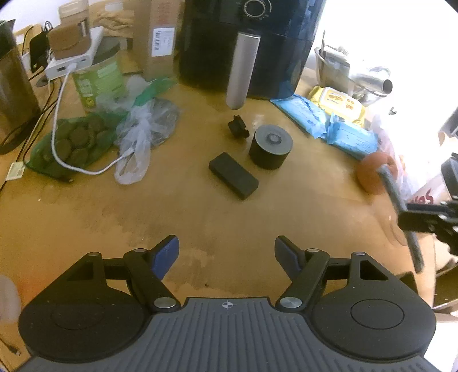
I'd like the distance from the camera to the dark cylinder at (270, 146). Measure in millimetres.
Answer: 284mm
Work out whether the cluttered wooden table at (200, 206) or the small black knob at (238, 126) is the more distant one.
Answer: the small black knob
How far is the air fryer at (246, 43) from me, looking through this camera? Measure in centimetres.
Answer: 24.3cm
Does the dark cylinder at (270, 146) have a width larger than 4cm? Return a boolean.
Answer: true
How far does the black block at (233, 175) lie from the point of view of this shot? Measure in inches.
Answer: 10.8in
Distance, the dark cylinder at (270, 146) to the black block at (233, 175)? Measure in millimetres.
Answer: 66mm
